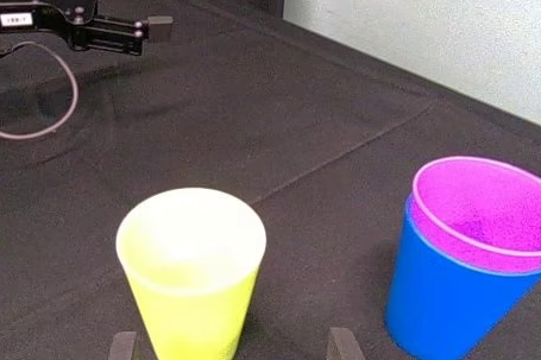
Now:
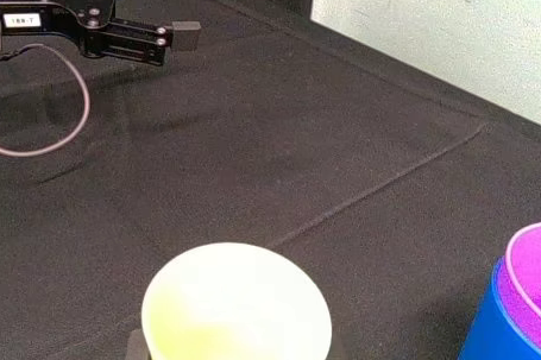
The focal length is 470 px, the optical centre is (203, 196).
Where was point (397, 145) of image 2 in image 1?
[354, 122]
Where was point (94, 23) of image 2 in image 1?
[79, 19]
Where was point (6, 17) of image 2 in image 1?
[2, 17]
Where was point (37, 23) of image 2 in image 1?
[29, 21]
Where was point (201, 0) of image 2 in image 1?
[177, 3]
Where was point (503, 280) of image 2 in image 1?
[412, 202]
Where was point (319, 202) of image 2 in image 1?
[283, 171]
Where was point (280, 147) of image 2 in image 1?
[249, 128]
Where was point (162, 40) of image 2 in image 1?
[139, 33]
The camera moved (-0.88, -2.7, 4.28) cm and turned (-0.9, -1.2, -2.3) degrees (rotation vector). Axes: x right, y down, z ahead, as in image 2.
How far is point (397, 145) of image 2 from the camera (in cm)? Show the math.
In image 1: (354, 122)
Lens distortion: small
Without the rotation = (354, 122) rotated by (0.9, 1.2, 2.3) degrees = (368, 120)
Parallax in x = 368 − 397 = -29 px
Pixels from centre = 368 − 203 = 165 px
Depth = (focal length × move right − pixels from centre × move ahead) / parallax = (470 × (-0.88) − 165 × 4.28) / (-29) = (-413.6 − 706.2) / (-29) = -1119.8 / (-29) = 38.6 cm
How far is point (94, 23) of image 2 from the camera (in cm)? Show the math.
In image 1: (79, 19)
Lens distortion: small
Without the rotation = (79, 19) rotated by (0.9, 1.2, 2.3) degrees = (96, 7)
Parallax in y = 7 − 23 = -16 px
Pixels from centre = 7 − 196 = -189 px
Depth = (focal length × move down − pixels from centre × move ahead) / parallax = (470 × (-2.7) − (-189) × 4.28) / (-16) = (-1269 − (-808.92)) / (-16) = -460.08 / (-16) = 28.8 cm
